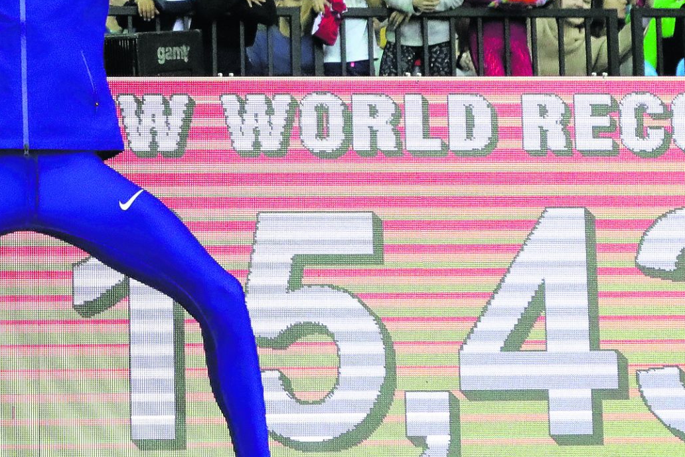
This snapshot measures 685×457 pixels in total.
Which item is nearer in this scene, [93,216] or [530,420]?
[93,216]

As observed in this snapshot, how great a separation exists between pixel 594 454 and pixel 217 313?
185cm

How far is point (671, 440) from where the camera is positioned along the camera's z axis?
5.23 meters

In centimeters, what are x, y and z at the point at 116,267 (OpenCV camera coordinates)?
(-68, 12, 413)

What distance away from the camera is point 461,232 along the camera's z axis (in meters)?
5.23

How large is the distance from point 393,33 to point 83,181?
12.0 feet

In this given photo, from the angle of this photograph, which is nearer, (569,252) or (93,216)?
(93,216)

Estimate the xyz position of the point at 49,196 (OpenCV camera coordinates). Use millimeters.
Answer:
(-853, -93, 3951)

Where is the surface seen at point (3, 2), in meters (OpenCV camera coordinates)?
(-0.99, -0.66, 3.95)

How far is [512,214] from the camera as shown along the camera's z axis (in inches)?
207

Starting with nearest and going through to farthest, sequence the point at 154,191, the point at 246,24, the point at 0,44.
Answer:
the point at 0,44 < the point at 154,191 < the point at 246,24

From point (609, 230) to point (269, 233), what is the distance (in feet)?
4.23

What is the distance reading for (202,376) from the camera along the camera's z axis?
5111mm

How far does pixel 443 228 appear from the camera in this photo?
5.22m

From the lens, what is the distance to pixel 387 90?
207 inches

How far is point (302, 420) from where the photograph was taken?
509 centimetres

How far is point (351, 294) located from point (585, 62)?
2.51 meters

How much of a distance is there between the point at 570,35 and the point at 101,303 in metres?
3.65

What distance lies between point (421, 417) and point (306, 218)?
85 cm

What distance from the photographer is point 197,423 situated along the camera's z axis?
5.08m

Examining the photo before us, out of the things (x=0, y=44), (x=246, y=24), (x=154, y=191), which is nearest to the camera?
(x=0, y=44)

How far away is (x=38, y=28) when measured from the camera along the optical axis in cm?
396

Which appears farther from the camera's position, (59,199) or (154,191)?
(154,191)
